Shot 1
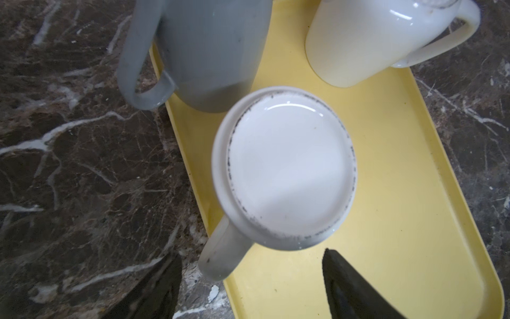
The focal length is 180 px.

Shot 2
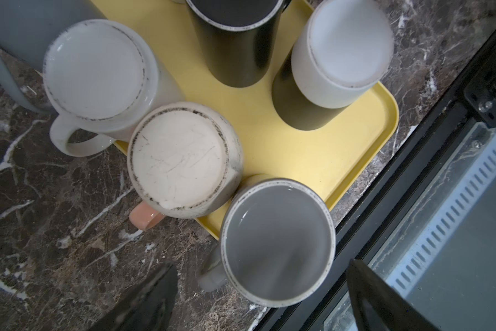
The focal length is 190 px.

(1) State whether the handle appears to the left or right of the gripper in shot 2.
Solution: left
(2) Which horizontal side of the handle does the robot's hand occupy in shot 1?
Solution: left
